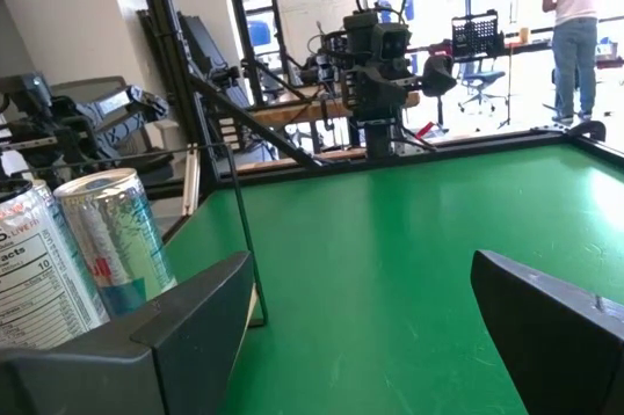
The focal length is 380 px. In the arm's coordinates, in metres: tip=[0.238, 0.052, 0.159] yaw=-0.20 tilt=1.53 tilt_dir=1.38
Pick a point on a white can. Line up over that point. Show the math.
White can: pixel (19, 271)
Where the gripper would land: below the picture
Error right in the picture ≈ -0.171 m
Error up in the picture ≈ 0.063 m
Picture right, in the arm's axes = (cos(yaw), sin(yaw)) = (cos(-0.20), sin(-0.20)) = (0.980, -0.199)
Picture up, in the arm's axes = (-sin(yaw), cos(yaw)) = (0.199, 0.980)
Move = error right × picture right + error up × picture up = -0.171 × (0.980, -0.199) + 0.063 × (0.199, 0.980) = (-0.155, 0.096) m
Goal = tip + move = (0.238, 0.052) + (-0.155, 0.096) = (0.083, 0.148) m
Distance to move = √((-0.155)² + 0.096²) = 0.182 m
Lined up already (within 0.02 m)? 0.182 ≥ 0.02, so no
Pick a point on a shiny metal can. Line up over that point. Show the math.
Shiny metal can: pixel (111, 238)
Where the gripper would land: below the picture
Error right in the picture ≈ -0.185 m
Error up in the picture ≈ 0.152 m
Picture right, in the arm's axes = (cos(yaw), sin(yaw)) = (cos(-0.20), sin(-0.20)) = (0.980, -0.199)
Picture up, in the arm's axes = (-sin(yaw), cos(yaw)) = (0.199, 0.980)
Move = error right × picture right + error up × picture up = -0.185 × (0.980, -0.199) + 0.152 × (0.199, 0.980) = (-0.151, 0.186) m
Goal = tip + move = (0.238, 0.052) + (-0.151, 0.186) = (0.087, 0.238) m
Distance to move = √((-0.151)² + 0.186²) = 0.240 m
Lined up already (within 0.02 m)? 0.240 ≥ 0.02, so no
